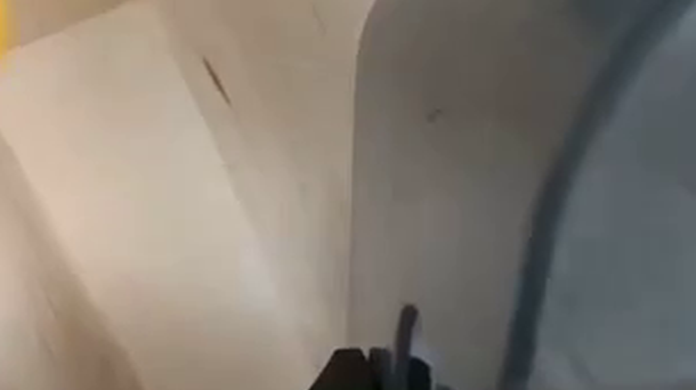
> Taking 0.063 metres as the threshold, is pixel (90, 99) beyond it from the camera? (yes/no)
Yes
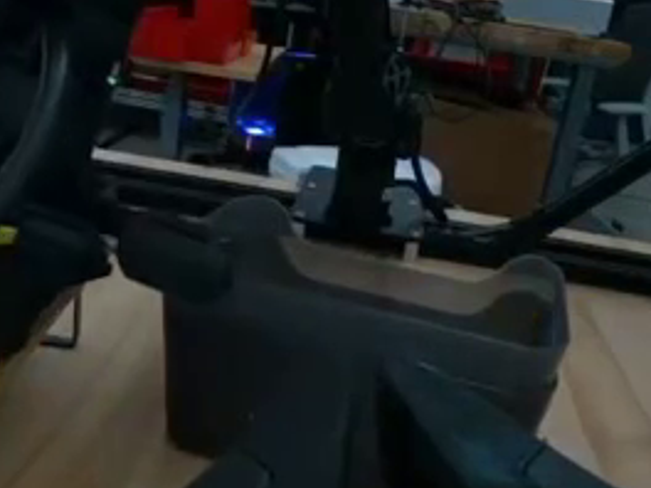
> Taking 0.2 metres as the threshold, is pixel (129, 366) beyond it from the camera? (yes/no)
Yes
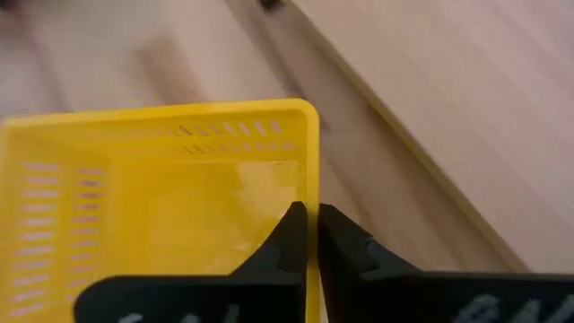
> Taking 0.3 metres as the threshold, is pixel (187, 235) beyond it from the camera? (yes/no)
No
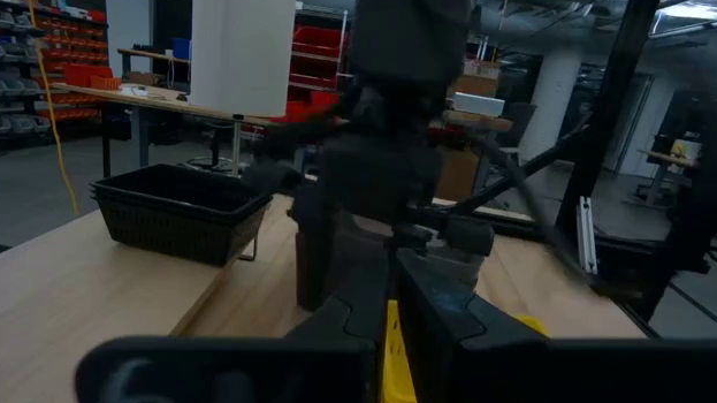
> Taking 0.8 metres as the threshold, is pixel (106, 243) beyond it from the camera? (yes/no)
No
